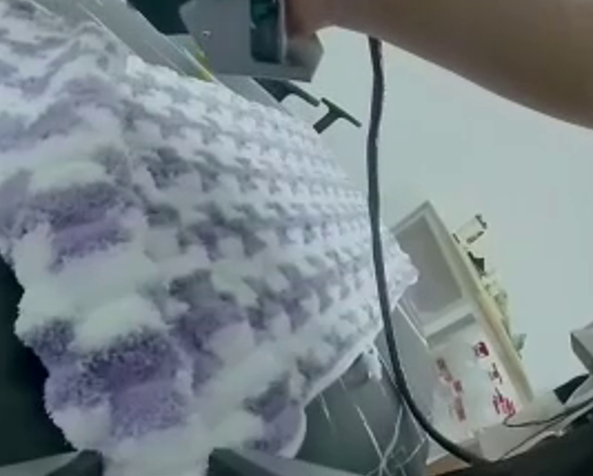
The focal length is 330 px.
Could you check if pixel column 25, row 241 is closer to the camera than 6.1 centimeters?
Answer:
No
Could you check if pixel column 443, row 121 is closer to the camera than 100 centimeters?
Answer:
No
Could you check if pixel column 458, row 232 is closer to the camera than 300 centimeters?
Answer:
Yes
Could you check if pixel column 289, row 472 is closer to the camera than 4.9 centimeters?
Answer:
No
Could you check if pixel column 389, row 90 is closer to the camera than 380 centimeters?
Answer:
Yes
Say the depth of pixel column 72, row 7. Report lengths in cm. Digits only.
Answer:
31.6
